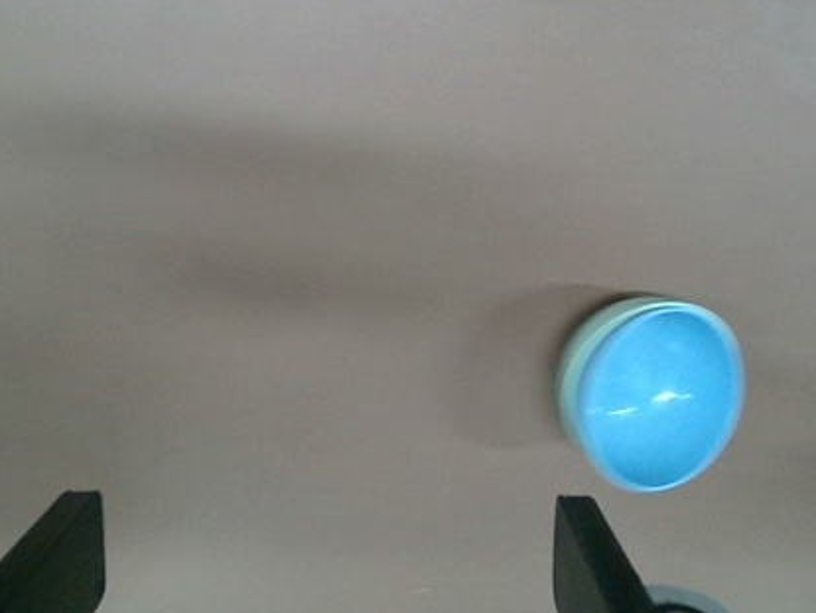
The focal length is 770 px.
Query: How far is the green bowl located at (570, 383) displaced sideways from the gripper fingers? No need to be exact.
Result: 15 centimetres right.
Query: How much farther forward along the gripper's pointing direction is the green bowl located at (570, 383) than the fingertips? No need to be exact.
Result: 39 centimetres.
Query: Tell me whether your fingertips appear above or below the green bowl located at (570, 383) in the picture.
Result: Below.
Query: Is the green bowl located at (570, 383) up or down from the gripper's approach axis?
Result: Down.
